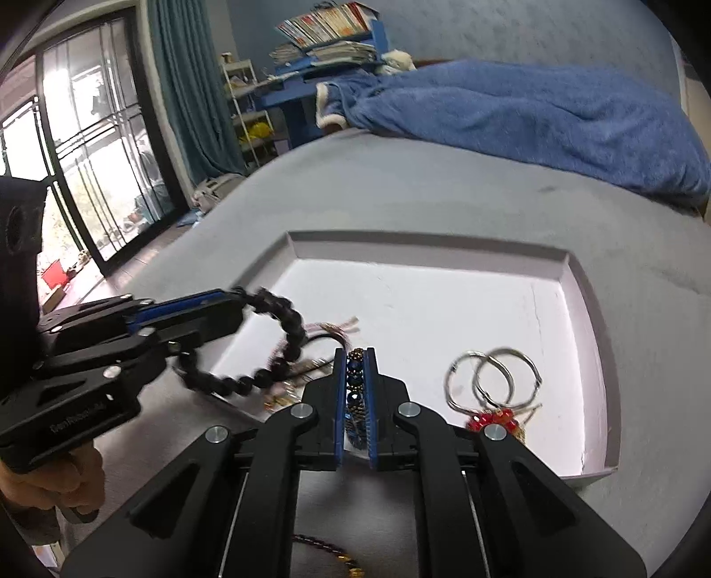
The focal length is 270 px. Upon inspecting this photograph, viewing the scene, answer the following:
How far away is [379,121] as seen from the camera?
30.11 inches

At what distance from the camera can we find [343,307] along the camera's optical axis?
0.237 m

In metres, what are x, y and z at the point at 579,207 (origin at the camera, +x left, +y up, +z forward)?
(-0.381, 0.141, 0.324)

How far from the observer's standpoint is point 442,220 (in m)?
0.331

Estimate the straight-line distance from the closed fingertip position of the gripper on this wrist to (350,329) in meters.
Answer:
0.088

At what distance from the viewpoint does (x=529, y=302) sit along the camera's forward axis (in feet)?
0.650

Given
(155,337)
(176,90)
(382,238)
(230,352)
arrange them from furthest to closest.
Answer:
(176,90) > (382,238) > (230,352) > (155,337)

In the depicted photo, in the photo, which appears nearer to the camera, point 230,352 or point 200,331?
point 200,331

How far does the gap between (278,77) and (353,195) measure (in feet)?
4.340

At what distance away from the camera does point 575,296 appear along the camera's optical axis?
173mm

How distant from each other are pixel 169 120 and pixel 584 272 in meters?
2.096

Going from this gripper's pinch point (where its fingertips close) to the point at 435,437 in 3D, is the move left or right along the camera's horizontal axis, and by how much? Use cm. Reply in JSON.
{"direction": "right", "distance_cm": 2.2}

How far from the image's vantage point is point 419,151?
0.640 metres

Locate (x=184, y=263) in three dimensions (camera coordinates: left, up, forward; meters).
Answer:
(0.252, 0.042, 0.354)

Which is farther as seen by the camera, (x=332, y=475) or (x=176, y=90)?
(x=176, y=90)

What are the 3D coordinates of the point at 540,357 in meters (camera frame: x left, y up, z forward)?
(-0.136, -0.048, 0.159)

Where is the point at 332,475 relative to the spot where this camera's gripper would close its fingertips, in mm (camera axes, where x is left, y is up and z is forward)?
(13, -70, 4)

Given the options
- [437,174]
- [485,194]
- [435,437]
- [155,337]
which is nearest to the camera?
[435,437]

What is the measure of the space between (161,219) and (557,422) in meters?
2.280

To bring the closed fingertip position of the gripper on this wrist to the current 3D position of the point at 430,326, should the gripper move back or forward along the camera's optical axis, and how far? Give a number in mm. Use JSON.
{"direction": "forward", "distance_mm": 75}

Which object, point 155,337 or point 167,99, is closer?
point 155,337

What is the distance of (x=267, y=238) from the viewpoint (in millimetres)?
367

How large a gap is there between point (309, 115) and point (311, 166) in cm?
142.5

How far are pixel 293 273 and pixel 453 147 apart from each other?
0.661m

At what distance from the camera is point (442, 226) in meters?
0.319

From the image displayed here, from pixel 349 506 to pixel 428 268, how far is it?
21.1 cm

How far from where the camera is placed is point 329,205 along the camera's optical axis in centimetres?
42.0
